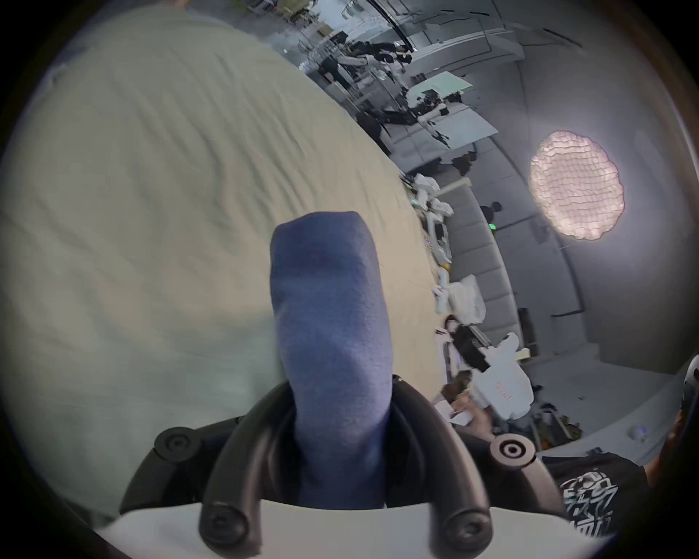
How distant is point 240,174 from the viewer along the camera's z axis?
0.754 feet

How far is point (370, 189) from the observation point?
0.60 m

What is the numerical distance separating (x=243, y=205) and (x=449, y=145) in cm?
309.2

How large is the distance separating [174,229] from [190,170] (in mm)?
81

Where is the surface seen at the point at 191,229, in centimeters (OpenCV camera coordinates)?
(-16.2, -5.2, 16.6)

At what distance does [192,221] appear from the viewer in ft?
0.55

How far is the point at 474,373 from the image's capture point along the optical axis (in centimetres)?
29.6

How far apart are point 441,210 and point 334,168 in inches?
37.02

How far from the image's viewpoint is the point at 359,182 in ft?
1.78

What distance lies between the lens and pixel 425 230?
1038 millimetres

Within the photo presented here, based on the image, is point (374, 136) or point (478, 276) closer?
point (478, 276)

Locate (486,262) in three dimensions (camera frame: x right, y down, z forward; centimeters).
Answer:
(79.6, -10.6, 103.5)

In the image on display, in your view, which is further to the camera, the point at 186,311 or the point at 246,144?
the point at 246,144

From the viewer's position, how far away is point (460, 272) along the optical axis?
1125 mm

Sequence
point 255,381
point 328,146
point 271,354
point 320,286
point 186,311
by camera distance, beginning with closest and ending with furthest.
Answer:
point 320,286
point 186,311
point 255,381
point 271,354
point 328,146

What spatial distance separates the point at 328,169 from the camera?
42.2 centimetres

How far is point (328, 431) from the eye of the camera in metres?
0.06

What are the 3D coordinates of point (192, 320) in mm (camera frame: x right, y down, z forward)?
(-143, 36, 150)

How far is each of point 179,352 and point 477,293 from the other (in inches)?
48.53

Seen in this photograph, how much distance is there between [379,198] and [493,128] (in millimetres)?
2869

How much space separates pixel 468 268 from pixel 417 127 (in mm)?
3123

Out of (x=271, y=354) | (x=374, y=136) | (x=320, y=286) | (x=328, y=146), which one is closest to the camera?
(x=320, y=286)

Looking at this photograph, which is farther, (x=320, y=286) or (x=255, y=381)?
(x=255, y=381)
